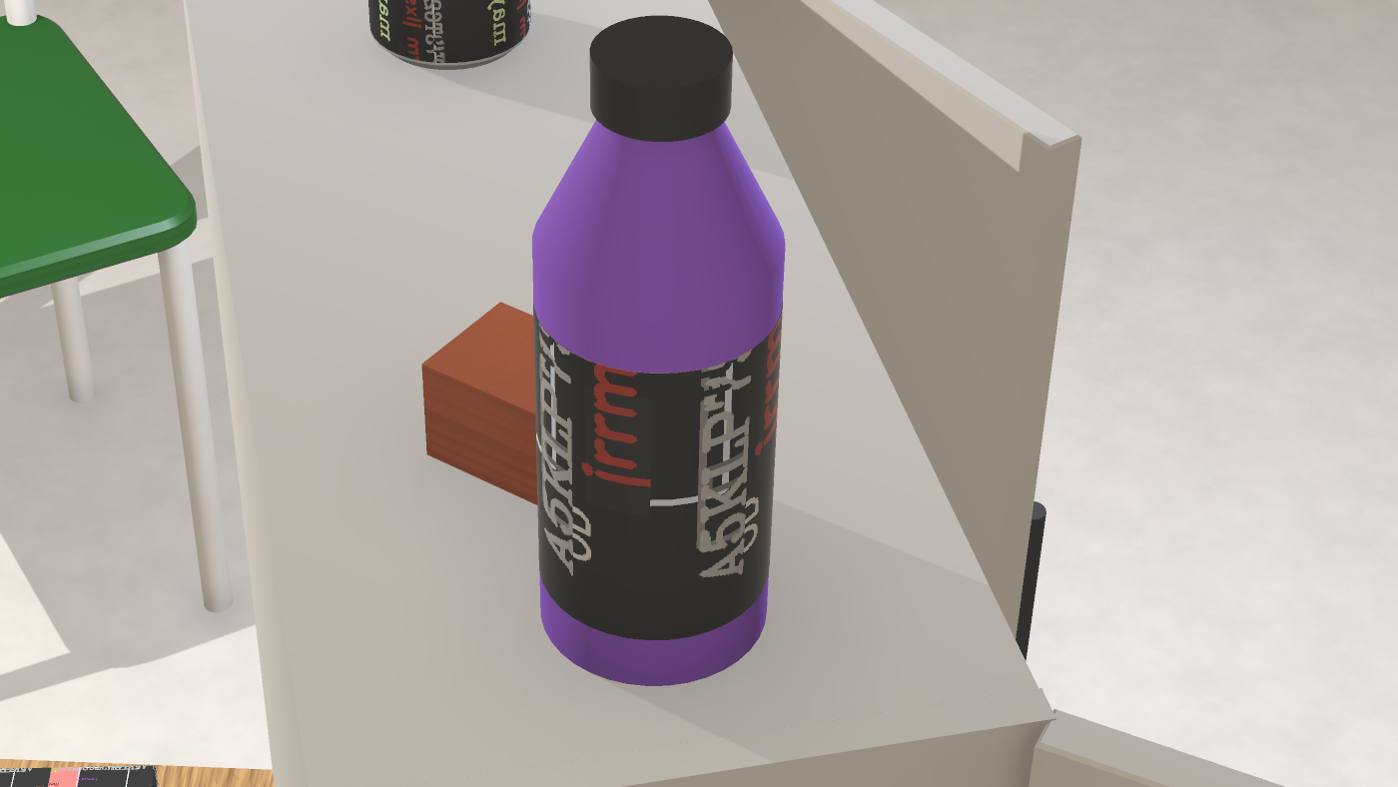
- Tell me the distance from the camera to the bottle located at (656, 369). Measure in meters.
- Approximately 0.55 m
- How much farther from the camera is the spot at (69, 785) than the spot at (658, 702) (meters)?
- Approximately 0.61 m
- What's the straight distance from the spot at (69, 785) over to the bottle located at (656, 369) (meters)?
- Approximately 0.75 m
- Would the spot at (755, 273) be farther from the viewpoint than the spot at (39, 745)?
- No
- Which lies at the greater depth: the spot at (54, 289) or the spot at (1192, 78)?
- The spot at (1192, 78)
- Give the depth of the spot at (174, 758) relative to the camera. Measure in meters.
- Approximately 2.33 m
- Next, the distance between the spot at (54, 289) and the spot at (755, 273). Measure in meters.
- Approximately 2.21 m
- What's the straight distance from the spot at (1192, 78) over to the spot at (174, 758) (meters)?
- Approximately 1.68 m
